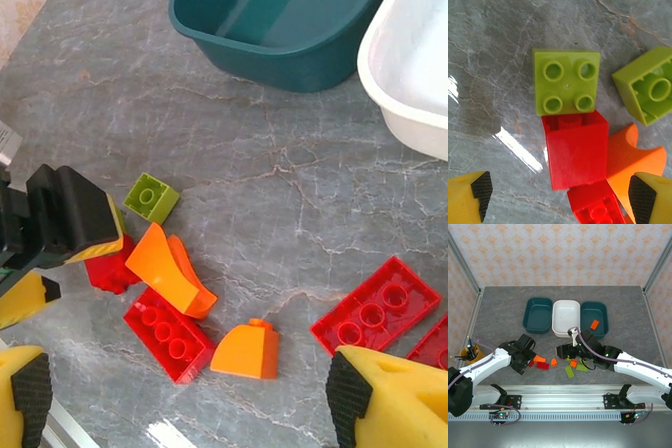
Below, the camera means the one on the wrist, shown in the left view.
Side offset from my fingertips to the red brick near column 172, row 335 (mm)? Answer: 10 millimetres left, more or less.
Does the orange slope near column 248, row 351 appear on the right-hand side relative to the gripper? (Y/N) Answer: Y.
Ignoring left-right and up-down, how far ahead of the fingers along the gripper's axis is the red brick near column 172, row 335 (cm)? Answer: 14.3 centimetres forward.
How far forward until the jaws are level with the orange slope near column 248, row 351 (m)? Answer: About 0.111 metres along the axis.
